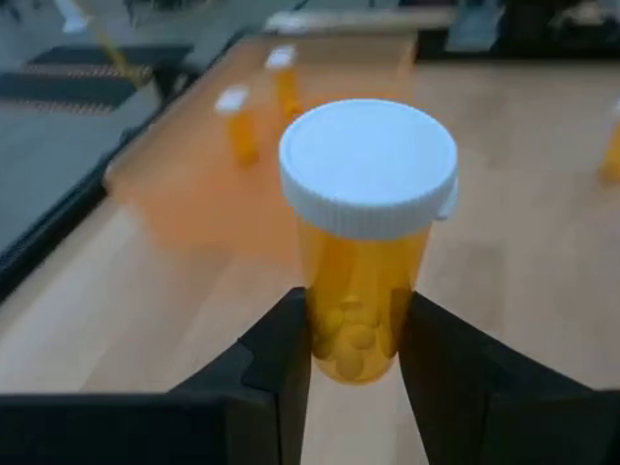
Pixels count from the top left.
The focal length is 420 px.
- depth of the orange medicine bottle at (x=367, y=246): 6 cm.
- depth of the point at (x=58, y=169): 214 cm.
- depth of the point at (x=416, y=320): 9 cm.
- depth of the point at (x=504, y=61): 46 cm.
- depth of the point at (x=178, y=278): 30 cm.
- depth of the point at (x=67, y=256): 34 cm.
